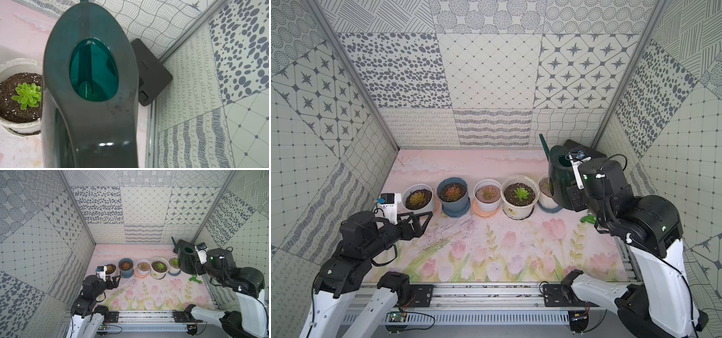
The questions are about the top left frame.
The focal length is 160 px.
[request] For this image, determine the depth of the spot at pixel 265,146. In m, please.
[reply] 0.35 meters.
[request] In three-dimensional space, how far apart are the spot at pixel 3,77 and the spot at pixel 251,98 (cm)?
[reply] 59 centimeters.
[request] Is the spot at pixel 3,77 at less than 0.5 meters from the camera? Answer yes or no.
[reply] Yes.
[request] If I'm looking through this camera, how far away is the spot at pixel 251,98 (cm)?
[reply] 40 centimeters.
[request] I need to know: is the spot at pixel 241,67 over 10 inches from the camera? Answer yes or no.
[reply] Yes.
